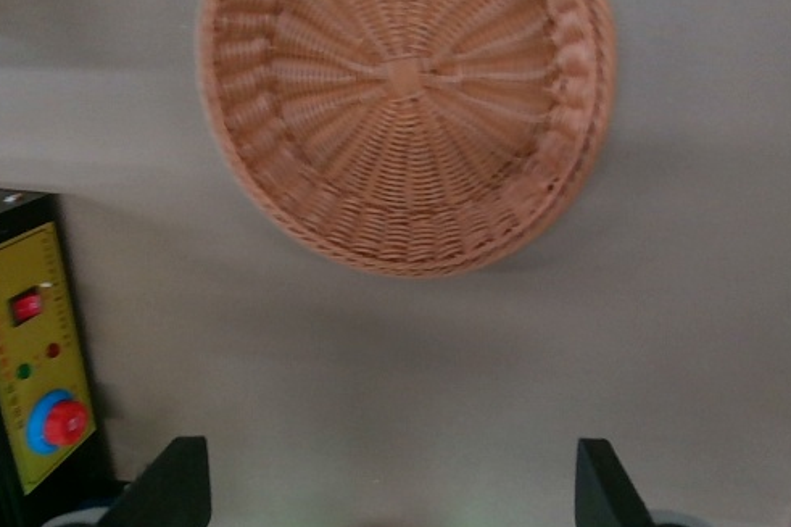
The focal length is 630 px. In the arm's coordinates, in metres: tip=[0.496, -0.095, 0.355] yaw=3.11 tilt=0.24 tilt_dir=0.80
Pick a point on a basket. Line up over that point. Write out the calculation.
Basket: pixel (409, 63)
Going straight down, the gripper lands at: (497, 166)
Gap right in the picture ≈ -0.066 m
Gap up in the picture ≈ 0.077 m
Picture right, in the arm's axes = (cos(yaw), sin(yaw)) = (cos(3.11), sin(3.11)) = (-1.000, 0.032)
Picture up, in the arm's axes = (-sin(yaw), cos(yaw)) = (-0.032, -1.000)
Move = gap right × picture right + gap up × picture up = -0.066 × (-1.000, 0.032) + 0.077 × (-0.032, -1.000) = (0.064, -0.079) m
Goal = tip + move = (0.496, -0.095) + (0.064, -0.079) = (0.560, -0.174) m
Distance to move = √(0.064² + (-0.079)²) = 0.102 m
Lined up before the move (within 0.02 m)? 0.102 ≥ 0.02, so no
